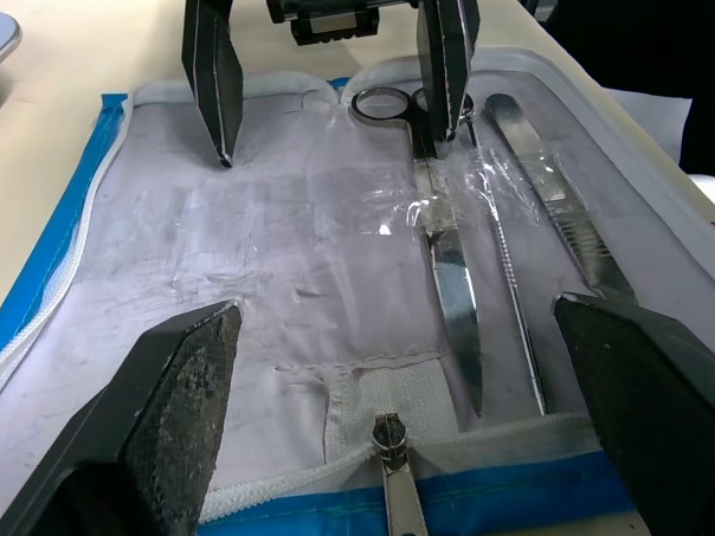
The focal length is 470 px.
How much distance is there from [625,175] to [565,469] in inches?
3.68

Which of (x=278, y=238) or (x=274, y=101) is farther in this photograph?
(x=274, y=101)

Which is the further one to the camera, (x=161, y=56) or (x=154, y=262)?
(x=161, y=56)

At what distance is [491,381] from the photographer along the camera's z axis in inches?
3.91

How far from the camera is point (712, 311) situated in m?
0.106

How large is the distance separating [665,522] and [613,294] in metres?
0.057

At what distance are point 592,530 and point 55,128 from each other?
0.700ft

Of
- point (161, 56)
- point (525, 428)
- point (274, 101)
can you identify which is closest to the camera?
point (525, 428)

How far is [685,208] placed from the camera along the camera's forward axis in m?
0.129

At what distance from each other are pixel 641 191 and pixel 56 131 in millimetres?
205

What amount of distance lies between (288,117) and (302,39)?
4.3 cm

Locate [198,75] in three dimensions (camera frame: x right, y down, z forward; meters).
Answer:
(-0.052, -0.063, 0.150)

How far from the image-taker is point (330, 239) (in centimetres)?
12.9

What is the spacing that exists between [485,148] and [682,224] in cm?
6.0

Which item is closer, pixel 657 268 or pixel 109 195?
pixel 657 268

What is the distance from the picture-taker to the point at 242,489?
8.8cm

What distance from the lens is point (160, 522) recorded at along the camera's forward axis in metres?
0.060

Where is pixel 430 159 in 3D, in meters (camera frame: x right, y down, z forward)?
(0.023, -0.035, 0.150)

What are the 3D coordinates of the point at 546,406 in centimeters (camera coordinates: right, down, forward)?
(3.8, 2.8, 9.5)

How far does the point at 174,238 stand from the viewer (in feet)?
0.436

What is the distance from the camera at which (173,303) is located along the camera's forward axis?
11.7cm

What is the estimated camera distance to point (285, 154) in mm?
157

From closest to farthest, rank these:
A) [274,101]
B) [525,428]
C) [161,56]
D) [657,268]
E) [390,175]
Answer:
[525,428] → [657,268] → [390,175] → [274,101] → [161,56]
